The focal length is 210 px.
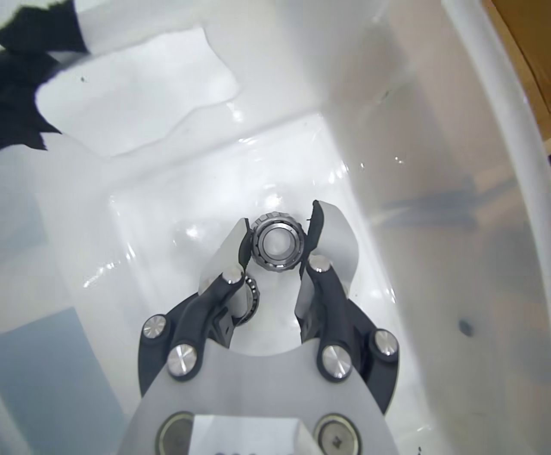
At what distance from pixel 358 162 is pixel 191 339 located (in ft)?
0.449

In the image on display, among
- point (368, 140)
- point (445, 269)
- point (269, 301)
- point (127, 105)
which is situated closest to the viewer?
point (127, 105)

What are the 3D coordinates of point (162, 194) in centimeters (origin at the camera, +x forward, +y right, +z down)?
(14.4, -7.6, -1.7)

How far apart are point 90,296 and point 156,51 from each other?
0.162 metres

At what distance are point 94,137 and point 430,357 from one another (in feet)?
0.801

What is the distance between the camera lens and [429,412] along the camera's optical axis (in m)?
0.148

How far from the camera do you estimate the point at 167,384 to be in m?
0.052

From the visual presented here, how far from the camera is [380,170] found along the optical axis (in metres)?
0.121

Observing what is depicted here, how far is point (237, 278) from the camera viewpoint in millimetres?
83

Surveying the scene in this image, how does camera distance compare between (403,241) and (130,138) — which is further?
(403,241)

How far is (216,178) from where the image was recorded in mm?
146

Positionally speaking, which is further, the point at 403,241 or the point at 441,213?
the point at 403,241

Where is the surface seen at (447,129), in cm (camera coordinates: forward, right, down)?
(7.3, 6.8, -3.4)

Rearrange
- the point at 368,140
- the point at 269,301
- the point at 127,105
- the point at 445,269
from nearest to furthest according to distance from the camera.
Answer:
the point at 127,105, the point at 445,269, the point at 368,140, the point at 269,301

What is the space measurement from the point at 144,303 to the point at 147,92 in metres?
0.134

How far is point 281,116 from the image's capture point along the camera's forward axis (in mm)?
139

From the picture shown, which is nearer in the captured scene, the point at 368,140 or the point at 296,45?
the point at 296,45

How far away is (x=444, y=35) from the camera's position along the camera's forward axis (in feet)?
0.200

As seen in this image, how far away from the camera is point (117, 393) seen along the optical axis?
0.139 meters

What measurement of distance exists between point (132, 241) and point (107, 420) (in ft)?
0.468

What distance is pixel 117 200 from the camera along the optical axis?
14.3cm

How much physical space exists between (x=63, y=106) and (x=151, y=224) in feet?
0.295

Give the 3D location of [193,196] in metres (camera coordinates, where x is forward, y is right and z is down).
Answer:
(0.145, -0.054, -0.015)
